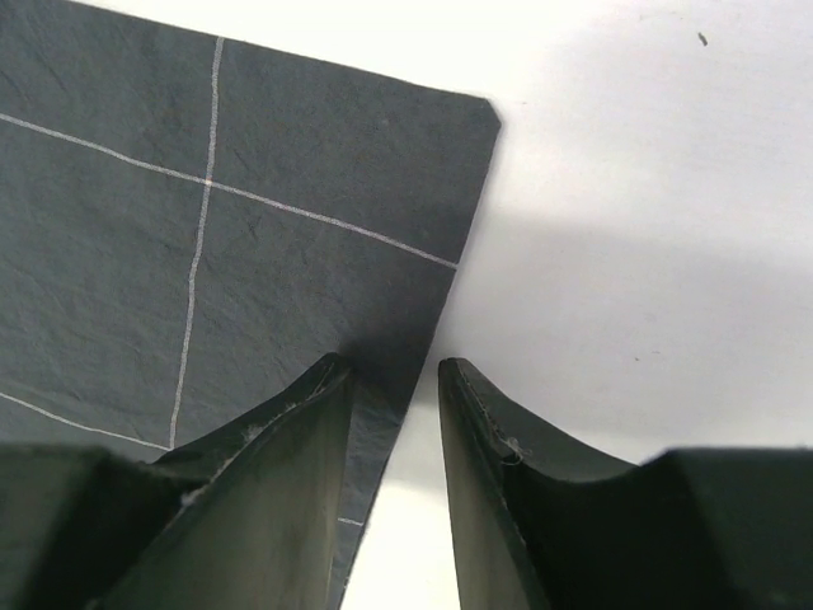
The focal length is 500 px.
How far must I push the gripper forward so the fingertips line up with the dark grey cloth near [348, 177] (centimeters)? 3.0 cm
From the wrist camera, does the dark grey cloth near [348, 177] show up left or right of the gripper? Left
